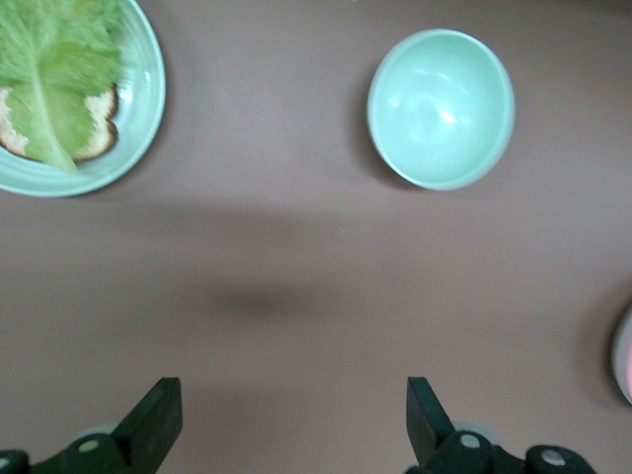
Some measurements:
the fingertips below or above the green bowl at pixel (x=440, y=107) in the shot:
below
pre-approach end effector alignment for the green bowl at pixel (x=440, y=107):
13.1 cm right, then 17.6 cm up
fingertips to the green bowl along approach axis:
23.2 cm
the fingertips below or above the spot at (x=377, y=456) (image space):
above
